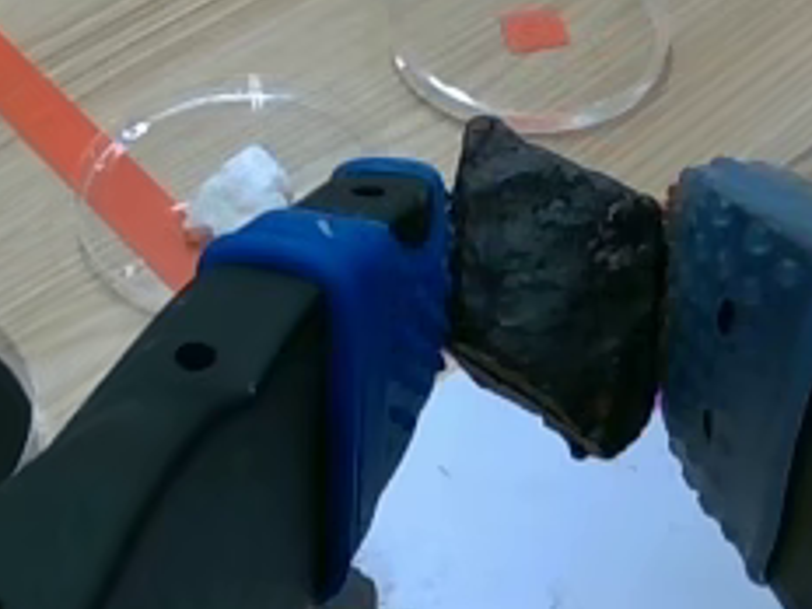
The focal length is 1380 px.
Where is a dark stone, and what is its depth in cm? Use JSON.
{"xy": [554, 246], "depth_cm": 14.5}
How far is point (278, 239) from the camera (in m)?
0.119
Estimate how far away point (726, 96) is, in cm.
43.3
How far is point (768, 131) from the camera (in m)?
0.423
